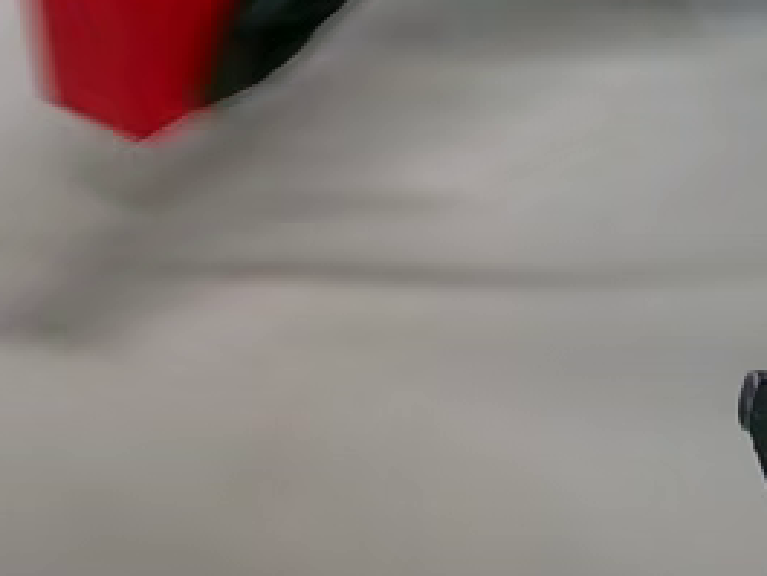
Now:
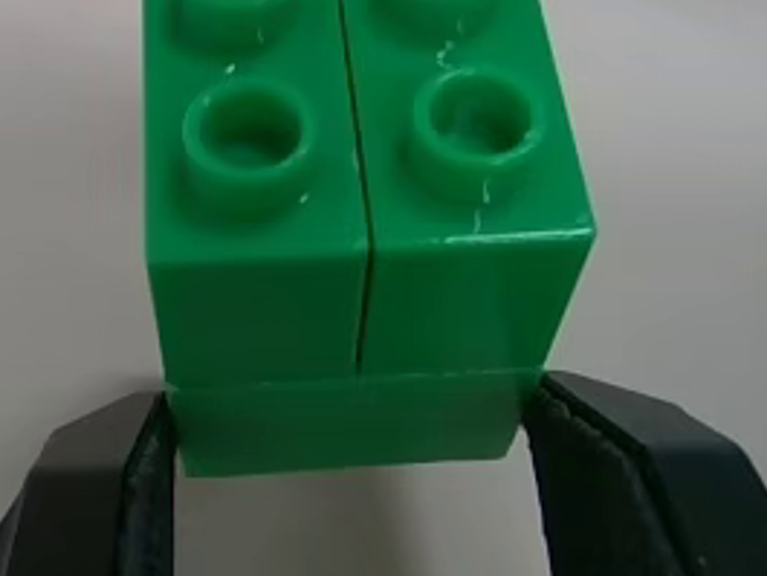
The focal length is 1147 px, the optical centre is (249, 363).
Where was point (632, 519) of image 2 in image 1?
on the gripper
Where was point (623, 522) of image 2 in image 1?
on the gripper
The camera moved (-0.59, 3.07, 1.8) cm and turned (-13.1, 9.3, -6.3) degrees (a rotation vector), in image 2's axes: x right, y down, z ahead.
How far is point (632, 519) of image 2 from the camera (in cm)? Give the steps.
Same point in image 1: it moves with the camera, so can't triangulate
Depth ≈ 8.1 cm
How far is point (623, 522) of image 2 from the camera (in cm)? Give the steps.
Same point in image 1: it moves with the camera, so can't triangulate
Depth ≈ 8.3 cm
